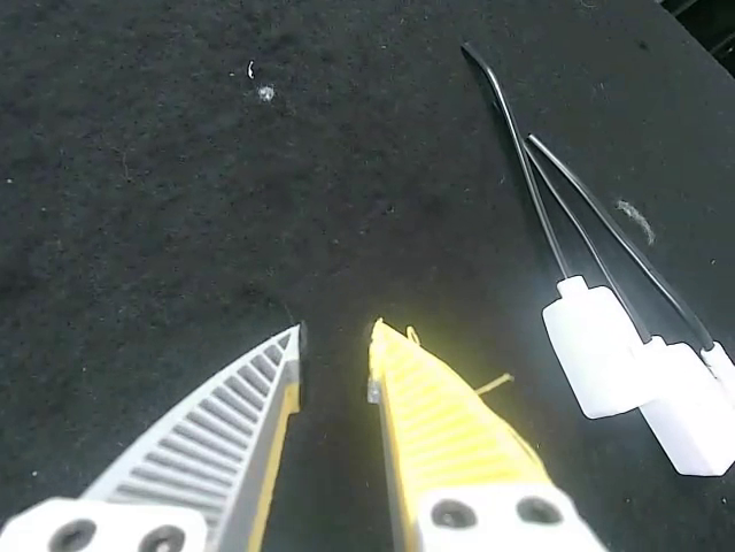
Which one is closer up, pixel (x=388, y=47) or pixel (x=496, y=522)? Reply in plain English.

Pixel (x=496, y=522) is nearer the lens.

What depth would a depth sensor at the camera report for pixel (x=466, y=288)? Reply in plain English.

Roughly 213 millimeters.

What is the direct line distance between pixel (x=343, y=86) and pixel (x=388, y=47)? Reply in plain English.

Roughly 34 millimeters in a straight line.

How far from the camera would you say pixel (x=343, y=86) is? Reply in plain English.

224 millimeters or so.

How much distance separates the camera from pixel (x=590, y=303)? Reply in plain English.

208 millimeters or so.

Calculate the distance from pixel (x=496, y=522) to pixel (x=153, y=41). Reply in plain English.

Best guess: 202 millimeters.

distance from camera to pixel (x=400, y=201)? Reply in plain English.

It's roughly 215 millimeters from the lens.

